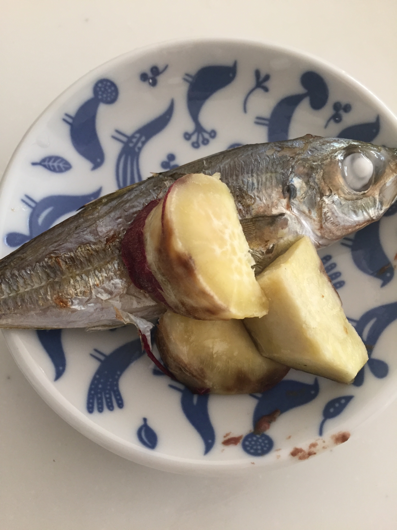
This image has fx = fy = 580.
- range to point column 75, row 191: 0.247 meters
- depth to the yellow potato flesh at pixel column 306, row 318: 0.196 meters
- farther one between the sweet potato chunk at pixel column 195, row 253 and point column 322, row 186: point column 322, row 186
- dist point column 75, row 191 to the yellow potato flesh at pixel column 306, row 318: 0.113 meters
